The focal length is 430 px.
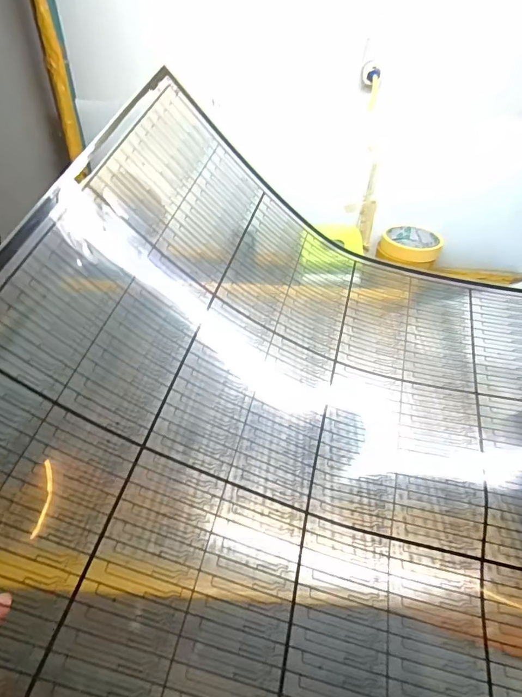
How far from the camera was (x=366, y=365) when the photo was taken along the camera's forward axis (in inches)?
15.12

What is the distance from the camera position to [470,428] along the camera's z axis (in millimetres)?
337

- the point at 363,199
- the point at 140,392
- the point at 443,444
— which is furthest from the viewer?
the point at 363,199

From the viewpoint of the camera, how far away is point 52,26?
0.590m

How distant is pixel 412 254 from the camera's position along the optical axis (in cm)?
65.6

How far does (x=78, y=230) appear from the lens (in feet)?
0.923

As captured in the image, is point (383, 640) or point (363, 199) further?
point (363, 199)

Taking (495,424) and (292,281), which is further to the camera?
(292,281)

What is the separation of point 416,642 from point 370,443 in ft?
0.435

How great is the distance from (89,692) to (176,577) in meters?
0.063

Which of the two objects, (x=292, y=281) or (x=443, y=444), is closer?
(x=443, y=444)

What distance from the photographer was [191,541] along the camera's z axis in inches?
10.28

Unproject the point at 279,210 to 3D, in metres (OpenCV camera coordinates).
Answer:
(0.018, -0.140, 0.430)

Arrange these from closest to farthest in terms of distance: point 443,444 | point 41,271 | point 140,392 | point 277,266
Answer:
1. point 41,271
2. point 140,392
3. point 443,444
4. point 277,266

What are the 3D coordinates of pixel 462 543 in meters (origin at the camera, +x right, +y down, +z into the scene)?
(0.140, 0.135, 0.296)

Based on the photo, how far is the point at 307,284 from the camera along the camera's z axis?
0.417m

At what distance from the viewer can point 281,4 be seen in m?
0.726

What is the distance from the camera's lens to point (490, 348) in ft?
1.313

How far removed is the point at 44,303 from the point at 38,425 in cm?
7.3

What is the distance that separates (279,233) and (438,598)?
0.327 m

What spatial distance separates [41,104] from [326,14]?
506 millimetres

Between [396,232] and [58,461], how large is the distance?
25.00 inches

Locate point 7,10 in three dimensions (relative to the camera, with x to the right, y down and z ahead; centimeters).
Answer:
(-38.8, -51.7, 65.2)
